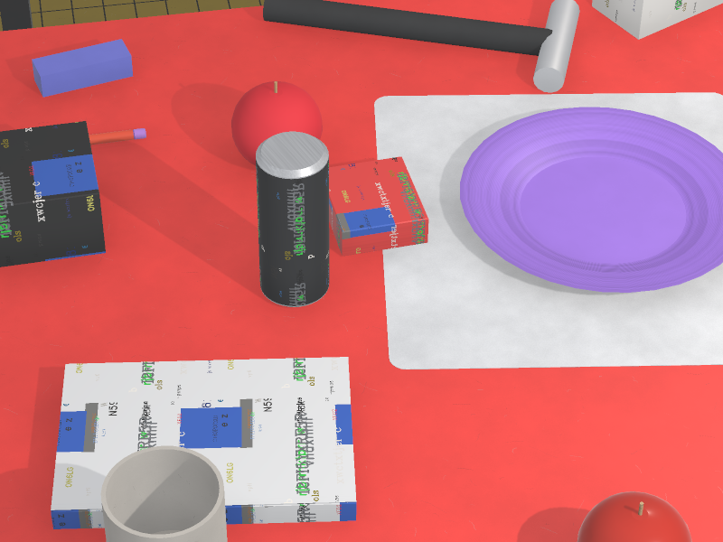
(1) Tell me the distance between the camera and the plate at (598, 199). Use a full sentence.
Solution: Looking through the camera, the plate at (598, 199) is about 1.54 metres away.
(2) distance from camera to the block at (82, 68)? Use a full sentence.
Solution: In this image, the depth of the block at (82, 68) is roughly 1.64 metres.
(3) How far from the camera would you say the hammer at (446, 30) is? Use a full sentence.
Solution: In this image, the depth of the hammer at (446, 30) is roughly 1.69 metres.
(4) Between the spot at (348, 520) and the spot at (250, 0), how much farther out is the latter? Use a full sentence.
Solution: From the viewpoint, the spot at (250, 0) is farther than the spot at (348, 520) by approximately 2.12 metres.
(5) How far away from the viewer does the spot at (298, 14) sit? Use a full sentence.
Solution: Measured from the camera, the spot at (298, 14) is 1.71 metres away.
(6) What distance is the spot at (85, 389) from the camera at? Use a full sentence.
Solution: From the viewpoint of this photo, the spot at (85, 389) is 1.36 metres away.
